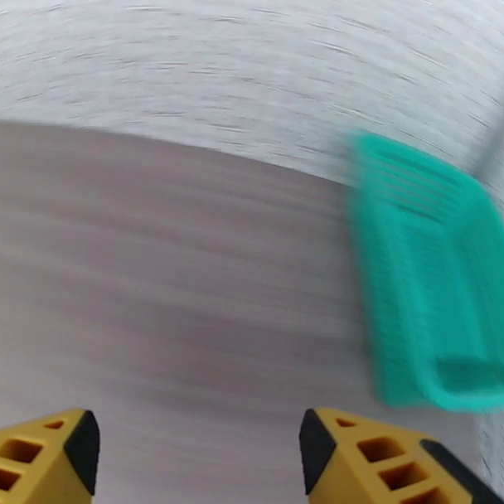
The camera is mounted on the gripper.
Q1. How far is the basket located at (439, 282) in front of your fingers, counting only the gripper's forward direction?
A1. Approximately 27.7 cm.

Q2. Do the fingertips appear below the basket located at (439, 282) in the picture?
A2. Yes.

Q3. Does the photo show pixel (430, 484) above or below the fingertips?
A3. Below.

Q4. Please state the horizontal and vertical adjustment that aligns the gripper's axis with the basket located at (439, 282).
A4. Right: 31.6 cm, down: 12.9 cm.

